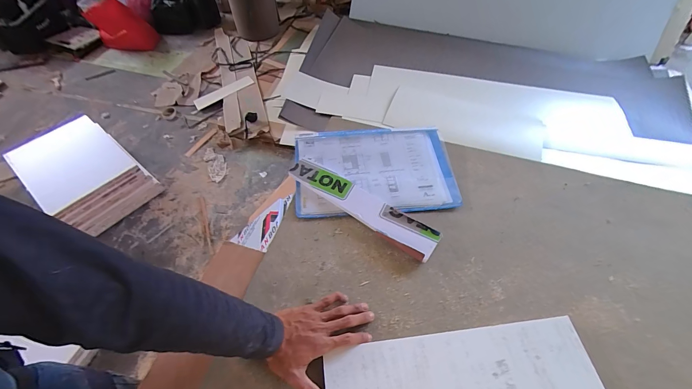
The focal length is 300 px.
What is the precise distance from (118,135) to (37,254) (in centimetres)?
193.9

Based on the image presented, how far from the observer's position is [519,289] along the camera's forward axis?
55.8 centimetres

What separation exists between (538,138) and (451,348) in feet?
5.749

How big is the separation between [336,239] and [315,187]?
125 mm

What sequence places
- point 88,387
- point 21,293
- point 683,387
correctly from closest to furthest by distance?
1. point 21,293
2. point 88,387
3. point 683,387

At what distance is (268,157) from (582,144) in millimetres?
1830

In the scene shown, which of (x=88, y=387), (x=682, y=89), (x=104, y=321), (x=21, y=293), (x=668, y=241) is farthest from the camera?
(x=682, y=89)

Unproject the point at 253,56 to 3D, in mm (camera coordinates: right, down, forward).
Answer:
(-692, -1038, 2284)

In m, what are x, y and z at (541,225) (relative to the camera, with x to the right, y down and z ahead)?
(0.402, 0.063, 0.626)

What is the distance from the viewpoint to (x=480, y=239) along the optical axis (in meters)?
0.612

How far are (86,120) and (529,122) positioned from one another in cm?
245.9

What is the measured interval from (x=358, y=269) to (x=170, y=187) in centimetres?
141.4

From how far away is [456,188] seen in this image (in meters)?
0.672

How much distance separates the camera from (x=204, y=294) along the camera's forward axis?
1.219ft

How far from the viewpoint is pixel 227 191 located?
64.12 inches

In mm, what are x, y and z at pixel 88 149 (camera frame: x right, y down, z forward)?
(-1226, -212, 1453)

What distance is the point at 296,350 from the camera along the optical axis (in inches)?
18.01

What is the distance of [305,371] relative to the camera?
0.462 m

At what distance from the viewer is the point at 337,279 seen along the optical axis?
56.3 centimetres

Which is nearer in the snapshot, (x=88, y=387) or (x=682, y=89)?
(x=88, y=387)

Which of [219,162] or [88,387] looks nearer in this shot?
[88,387]

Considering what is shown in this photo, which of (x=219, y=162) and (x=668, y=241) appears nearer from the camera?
(x=668, y=241)

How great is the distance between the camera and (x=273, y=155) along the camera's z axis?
1769 mm
